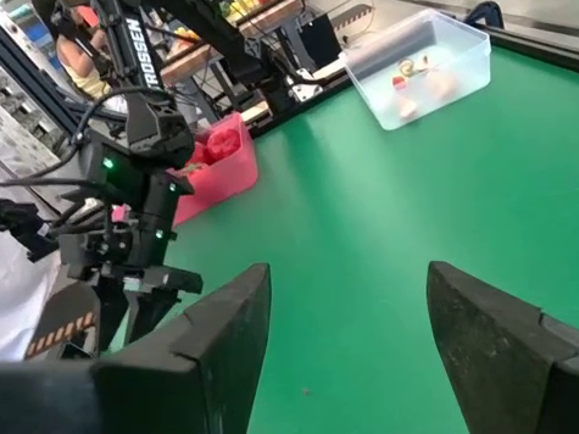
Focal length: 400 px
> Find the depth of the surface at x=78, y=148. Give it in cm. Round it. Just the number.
42
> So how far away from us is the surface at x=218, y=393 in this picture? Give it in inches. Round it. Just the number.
3
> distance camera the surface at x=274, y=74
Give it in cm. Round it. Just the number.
76
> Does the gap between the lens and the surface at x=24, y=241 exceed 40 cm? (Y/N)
Y.
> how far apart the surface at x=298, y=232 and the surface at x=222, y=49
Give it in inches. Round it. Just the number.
14
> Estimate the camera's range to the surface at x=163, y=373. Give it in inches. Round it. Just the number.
2
